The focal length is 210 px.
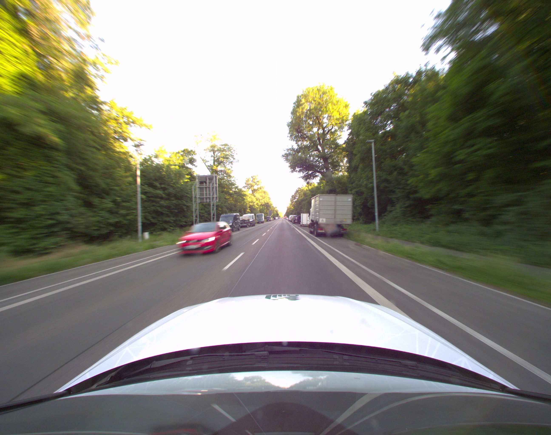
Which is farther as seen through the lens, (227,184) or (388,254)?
(227,184)

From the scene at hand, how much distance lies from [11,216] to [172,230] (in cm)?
1556

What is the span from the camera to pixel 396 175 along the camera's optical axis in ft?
58.4

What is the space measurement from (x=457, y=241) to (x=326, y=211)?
716 cm

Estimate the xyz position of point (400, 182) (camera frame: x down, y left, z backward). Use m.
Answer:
(-2.96, -10.75, -18.25)

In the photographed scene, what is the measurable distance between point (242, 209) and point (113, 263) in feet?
197

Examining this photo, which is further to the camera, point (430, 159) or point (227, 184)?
point (227, 184)

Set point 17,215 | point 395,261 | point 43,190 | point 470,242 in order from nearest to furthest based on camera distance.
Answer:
point 395,261 < point 470,242 < point 17,215 < point 43,190

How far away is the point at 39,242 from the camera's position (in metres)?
11.7

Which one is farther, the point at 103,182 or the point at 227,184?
the point at 227,184

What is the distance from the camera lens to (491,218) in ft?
31.9

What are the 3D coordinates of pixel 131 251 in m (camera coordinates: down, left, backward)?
(1.90, 8.16, -11.40)

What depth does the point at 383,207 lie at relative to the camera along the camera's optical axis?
22.6m

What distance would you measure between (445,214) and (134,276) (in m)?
17.0

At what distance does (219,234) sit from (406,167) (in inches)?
573

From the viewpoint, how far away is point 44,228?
11573 mm

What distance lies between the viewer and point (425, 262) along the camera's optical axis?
700 cm

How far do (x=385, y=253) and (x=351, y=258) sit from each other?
217cm

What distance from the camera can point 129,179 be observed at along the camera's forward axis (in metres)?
19.3

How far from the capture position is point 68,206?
475 inches

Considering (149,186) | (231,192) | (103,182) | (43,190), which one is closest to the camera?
(43,190)

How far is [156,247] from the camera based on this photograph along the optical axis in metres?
13.4

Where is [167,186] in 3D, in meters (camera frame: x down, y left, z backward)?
(-3.63, 13.79, -25.46)
